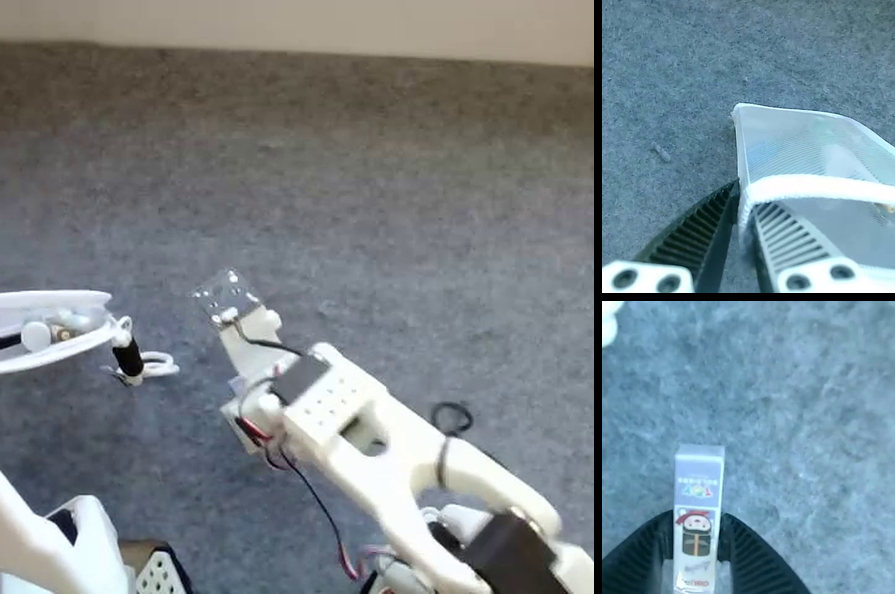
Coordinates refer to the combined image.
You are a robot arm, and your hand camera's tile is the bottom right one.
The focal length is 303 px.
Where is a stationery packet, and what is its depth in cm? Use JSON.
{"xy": [699, 477], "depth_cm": 10.5}
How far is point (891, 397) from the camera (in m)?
0.130
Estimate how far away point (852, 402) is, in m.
0.131
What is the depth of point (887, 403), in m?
0.130
